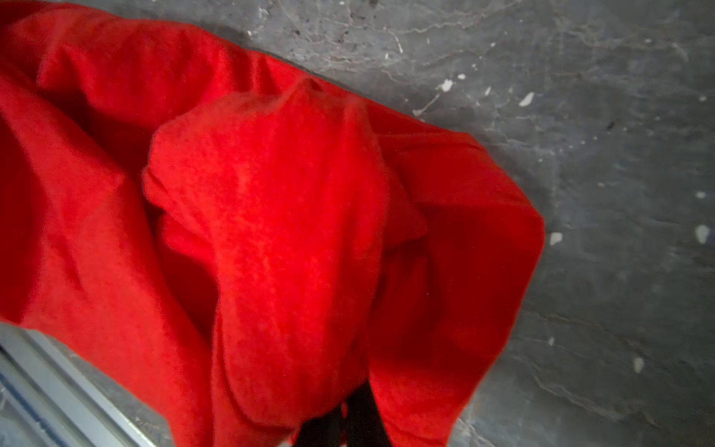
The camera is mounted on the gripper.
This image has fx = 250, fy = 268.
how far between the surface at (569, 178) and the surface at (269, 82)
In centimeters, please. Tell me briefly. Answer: Somewhere around 15.4 cm.
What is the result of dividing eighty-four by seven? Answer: Twelve
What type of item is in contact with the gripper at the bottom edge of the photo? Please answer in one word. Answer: Cloth
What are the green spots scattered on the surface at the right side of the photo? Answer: The spots are white, not green.
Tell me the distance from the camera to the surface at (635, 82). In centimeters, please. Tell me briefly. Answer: It's about 10.6 cm away.
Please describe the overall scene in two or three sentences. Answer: A crumpled red fabric fills much of the left and centre of the view, lying on a grey surface with pale veins and white specks. Part of a dark object is visible at the bottom edge beneath the folds. Pale, rail-like strips appear in the lower left corner.
